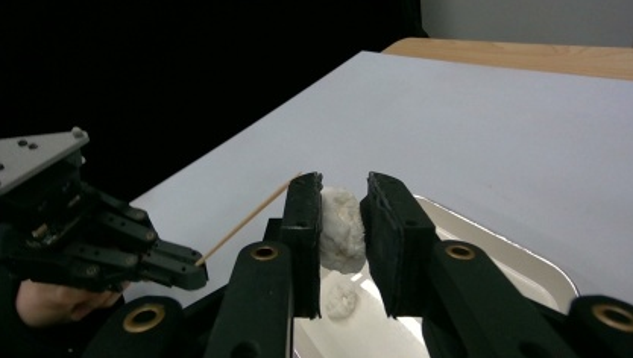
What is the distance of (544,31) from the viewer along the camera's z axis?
1072mm

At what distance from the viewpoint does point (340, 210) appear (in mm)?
91

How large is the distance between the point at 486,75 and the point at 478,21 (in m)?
1.030

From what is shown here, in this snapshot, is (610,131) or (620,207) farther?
(610,131)

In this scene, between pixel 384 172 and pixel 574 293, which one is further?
pixel 384 172

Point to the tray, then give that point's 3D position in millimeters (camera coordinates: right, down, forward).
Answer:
(527, 263), at (129, 51, 200)

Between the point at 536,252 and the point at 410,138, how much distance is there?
6.79 inches

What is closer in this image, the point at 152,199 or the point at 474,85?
the point at 474,85

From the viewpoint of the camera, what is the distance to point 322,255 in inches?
3.50

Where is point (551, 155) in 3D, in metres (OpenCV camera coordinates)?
(0.192, -0.019, 0.268)

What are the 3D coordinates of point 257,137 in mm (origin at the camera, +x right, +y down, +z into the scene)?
(-89, -63, 495)

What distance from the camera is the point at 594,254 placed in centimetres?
20.1

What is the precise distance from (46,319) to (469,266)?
0.964ft

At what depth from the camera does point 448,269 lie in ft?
0.205

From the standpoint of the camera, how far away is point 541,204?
239mm

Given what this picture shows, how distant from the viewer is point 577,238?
211 mm

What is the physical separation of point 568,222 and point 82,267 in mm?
320

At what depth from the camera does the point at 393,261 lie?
0.249ft
